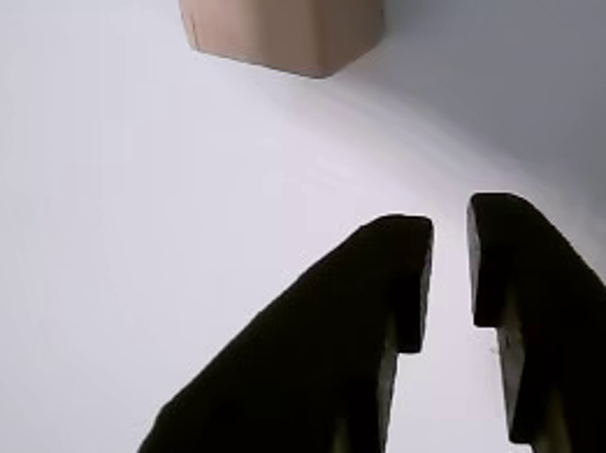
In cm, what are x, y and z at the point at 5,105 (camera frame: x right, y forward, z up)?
(-5.6, 22.9, 2.2)

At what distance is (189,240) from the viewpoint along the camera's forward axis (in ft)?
0.696

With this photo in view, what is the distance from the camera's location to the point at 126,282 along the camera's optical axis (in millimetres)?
232

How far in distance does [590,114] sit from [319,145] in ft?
0.144

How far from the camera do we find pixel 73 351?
0.857ft

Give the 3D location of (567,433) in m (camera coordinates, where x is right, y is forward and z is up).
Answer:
(0.018, 0.085, -0.014)

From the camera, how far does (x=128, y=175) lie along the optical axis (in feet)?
0.702

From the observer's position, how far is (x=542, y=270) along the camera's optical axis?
0.105m

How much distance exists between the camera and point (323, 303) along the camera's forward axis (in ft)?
0.329

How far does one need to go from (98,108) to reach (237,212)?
0.105ft

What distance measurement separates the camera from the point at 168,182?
20.8 centimetres

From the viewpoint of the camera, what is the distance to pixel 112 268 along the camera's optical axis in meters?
0.233

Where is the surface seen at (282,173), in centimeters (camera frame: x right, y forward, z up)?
(-0.3, 18.9, 0.8)

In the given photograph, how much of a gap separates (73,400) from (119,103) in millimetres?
91

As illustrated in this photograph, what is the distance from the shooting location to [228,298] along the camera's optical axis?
8.36 inches

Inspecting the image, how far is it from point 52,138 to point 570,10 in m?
0.108

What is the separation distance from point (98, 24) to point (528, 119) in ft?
0.254
